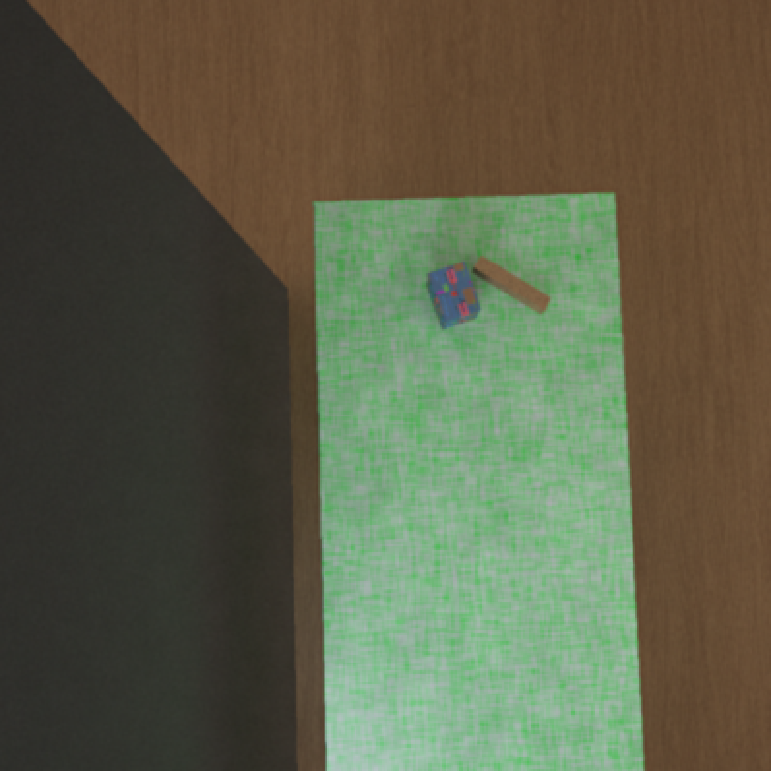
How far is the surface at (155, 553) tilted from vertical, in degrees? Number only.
0
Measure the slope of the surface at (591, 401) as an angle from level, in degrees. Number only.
0
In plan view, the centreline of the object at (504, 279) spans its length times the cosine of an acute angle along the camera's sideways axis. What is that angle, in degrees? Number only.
32
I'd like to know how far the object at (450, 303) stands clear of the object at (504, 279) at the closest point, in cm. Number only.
2
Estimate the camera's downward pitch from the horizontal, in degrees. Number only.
86
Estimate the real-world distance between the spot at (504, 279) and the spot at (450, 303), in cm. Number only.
13
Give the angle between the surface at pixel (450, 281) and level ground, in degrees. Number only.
0
